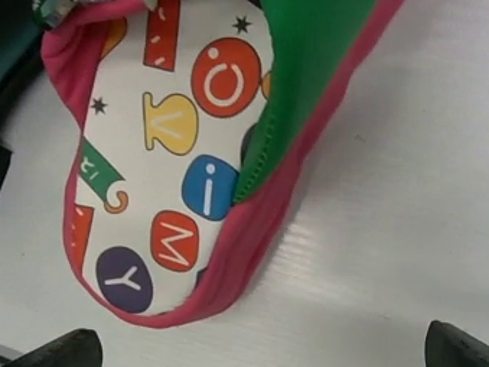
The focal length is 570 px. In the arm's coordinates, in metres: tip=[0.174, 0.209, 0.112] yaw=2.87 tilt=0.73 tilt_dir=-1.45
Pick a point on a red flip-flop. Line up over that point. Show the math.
Red flip-flop: pixel (192, 132)
Where the gripper would land: (339, 268)
Error right in the image ≈ -0.044 m
Error up in the image ≈ 0.054 m
Image right, in the arm's axes = (cos(yaw), sin(yaw)) = (cos(2.87), sin(2.87)) = (-0.963, 0.268)
Image up, in the arm's axes = (-sin(yaw), cos(yaw)) = (-0.268, -0.963)
Move = error right × image right + error up × image up = -0.044 × (-0.963, 0.268) + 0.054 × (-0.268, -0.963) = (0.028, -0.064) m
New position = tip + move = (0.174, 0.209) + (0.028, -0.064) = (0.202, 0.145) m
Distance to move = √(0.028² + (-0.064)²) = 0.070 m
Lined up before moving (within 0.02 m)? 0.070 ≥ 0.02, so no
